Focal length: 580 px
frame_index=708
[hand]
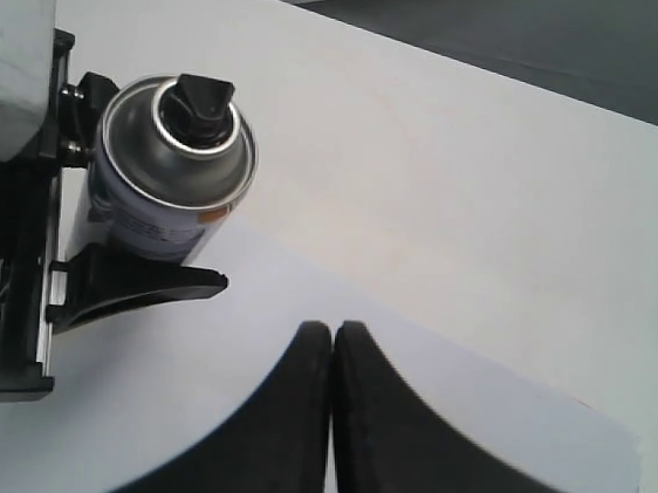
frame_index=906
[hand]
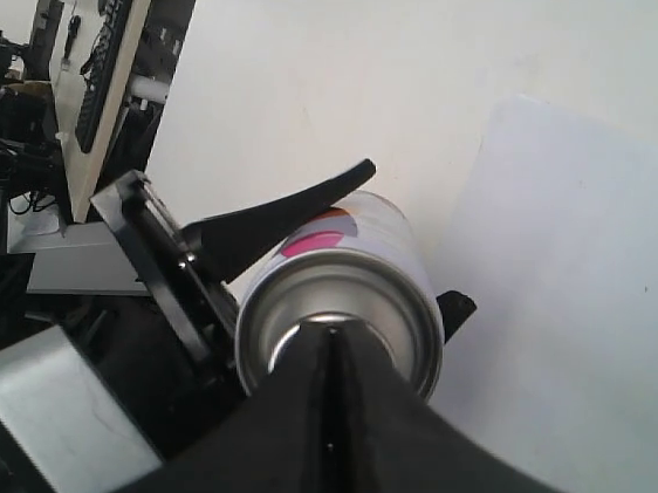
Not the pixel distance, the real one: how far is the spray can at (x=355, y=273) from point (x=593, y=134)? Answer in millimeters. 187 mm.
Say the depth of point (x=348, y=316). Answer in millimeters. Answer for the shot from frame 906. 134 mm.
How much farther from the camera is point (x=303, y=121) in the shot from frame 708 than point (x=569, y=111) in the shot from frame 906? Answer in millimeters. 232 mm.
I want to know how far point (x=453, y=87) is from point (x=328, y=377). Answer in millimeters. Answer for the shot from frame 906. 291 mm.
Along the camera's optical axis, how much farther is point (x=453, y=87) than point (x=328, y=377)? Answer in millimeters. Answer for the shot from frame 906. 254 mm.
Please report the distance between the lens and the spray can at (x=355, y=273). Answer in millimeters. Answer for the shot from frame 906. 138 mm.
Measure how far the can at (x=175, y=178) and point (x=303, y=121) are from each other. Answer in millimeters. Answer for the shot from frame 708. 326 mm.
